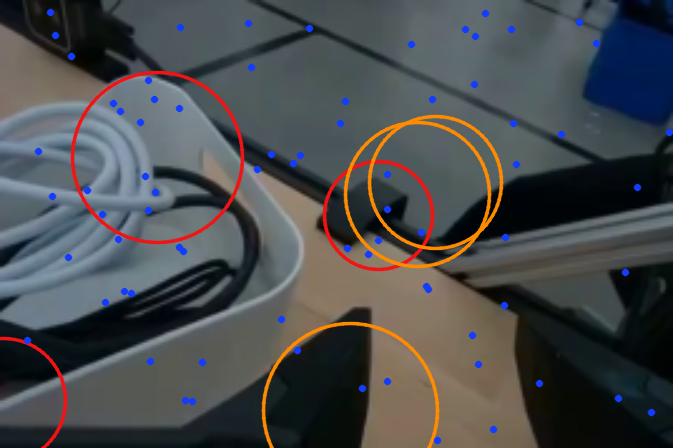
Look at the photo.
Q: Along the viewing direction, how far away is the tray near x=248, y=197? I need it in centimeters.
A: 19.2 centimetres.
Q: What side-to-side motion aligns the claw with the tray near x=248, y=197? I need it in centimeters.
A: Left: 7.2 centimetres.
